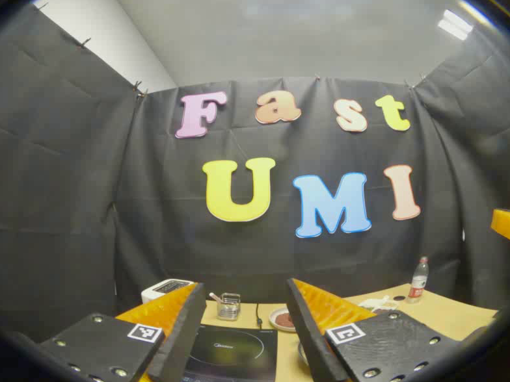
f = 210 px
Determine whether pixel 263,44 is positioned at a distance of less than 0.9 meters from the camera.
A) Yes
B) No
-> B) No
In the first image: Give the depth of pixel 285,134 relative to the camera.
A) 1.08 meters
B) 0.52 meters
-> A) 1.08 meters
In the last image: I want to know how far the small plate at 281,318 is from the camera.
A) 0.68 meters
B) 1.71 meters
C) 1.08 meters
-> A) 0.68 meters
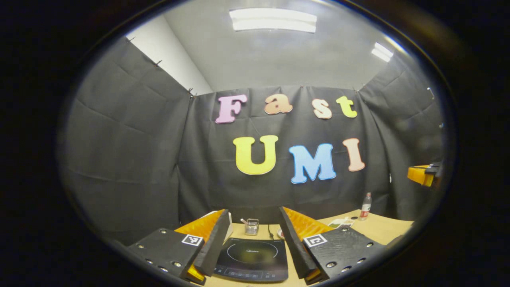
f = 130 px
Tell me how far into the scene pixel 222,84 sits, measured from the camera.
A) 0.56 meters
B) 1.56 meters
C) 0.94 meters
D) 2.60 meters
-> D) 2.60 meters
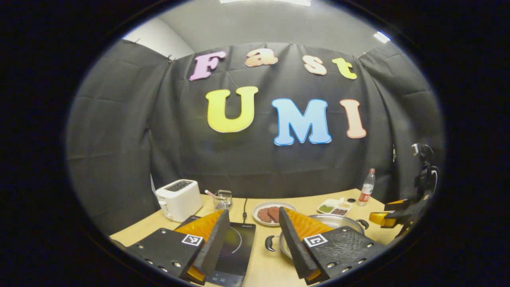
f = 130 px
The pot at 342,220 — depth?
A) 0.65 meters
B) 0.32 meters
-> B) 0.32 meters
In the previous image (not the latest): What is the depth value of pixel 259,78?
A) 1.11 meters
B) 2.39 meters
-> B) 2.39 meters
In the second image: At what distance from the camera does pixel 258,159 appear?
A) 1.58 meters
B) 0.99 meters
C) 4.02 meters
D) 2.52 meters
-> B) 0.99 meters
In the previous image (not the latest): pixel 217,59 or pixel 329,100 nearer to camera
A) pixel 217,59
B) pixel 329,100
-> B) pixel 329,100
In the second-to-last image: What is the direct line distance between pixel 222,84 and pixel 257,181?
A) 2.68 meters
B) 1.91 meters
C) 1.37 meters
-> A) 2.68 meters
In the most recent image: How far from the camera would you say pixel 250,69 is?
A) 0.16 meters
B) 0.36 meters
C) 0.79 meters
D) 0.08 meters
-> C) 0.79 meters
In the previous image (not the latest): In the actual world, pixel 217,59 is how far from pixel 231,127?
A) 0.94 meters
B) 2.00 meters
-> B) 2.00 meters
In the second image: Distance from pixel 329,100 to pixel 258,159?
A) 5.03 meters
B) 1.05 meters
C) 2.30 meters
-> B) 1.05 meters
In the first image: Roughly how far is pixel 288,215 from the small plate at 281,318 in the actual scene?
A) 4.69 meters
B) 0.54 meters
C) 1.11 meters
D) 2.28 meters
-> B) 0.54 meters
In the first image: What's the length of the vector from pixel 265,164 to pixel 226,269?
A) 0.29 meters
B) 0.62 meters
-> B) 0.62 meters
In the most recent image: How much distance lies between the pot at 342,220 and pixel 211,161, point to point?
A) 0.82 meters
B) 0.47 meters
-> A) 0.82 meters
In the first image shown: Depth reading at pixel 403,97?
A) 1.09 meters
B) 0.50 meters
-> A) 1.09 meters
